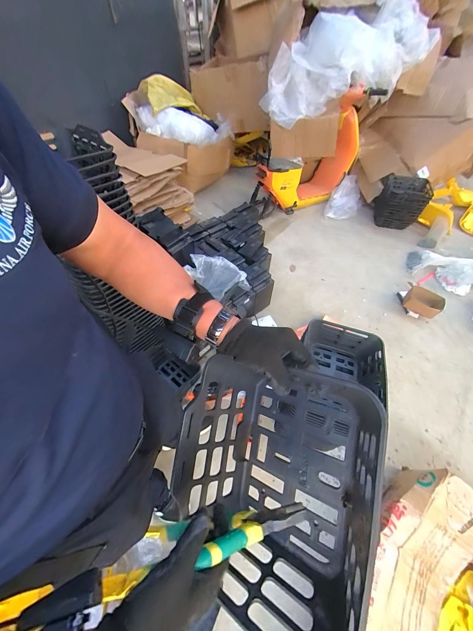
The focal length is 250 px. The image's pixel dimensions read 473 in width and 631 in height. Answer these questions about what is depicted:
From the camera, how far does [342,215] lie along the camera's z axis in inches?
62.81

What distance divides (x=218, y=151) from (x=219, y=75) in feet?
1.09

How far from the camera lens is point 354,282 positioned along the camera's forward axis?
1.55 m

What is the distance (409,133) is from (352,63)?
0.48 m

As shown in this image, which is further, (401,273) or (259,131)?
(401,273)

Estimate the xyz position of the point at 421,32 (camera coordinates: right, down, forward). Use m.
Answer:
(0.444, -0.679, 0.579)

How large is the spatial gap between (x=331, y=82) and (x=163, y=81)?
756 mm

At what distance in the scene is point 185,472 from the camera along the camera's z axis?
41.1 cm

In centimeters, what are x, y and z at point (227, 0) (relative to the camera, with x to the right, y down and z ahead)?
(-3.4, -118.3, 90.8)

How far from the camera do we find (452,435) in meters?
1.06

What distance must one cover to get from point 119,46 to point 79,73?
267 mm

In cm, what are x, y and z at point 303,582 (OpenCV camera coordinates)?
(9.3, 36.4, 35.7)

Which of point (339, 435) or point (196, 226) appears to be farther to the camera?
point (196, 226)

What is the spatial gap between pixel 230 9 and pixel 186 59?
34.4 cm

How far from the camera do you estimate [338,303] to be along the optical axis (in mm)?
1554

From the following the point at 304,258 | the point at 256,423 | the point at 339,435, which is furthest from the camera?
the point at 304,258

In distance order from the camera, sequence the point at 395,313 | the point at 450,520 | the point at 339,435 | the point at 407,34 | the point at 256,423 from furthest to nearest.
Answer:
the point at 395,313, the point at 450,520, the point at 407,34, the point at 256,423, the point at 339,435

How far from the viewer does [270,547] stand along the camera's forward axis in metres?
0.40

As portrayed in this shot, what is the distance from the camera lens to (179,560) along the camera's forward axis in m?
0.26

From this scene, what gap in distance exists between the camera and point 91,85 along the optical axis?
121.1 cm

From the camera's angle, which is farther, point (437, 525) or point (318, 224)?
point (318, 224)

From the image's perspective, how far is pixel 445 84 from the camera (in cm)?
77.8

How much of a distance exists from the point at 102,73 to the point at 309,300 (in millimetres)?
1599
